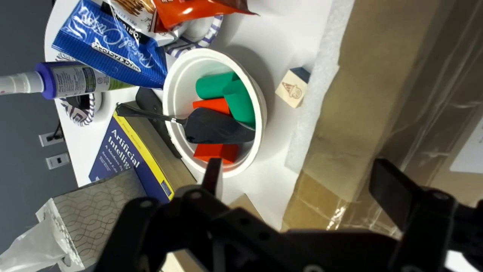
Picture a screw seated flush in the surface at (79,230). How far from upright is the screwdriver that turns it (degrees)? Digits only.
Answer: 86
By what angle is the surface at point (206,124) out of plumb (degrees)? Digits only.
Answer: 61
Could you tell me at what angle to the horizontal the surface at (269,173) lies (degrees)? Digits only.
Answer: 0
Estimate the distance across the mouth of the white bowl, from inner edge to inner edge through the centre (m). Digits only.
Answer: 0.143
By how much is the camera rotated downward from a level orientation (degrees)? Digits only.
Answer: 50
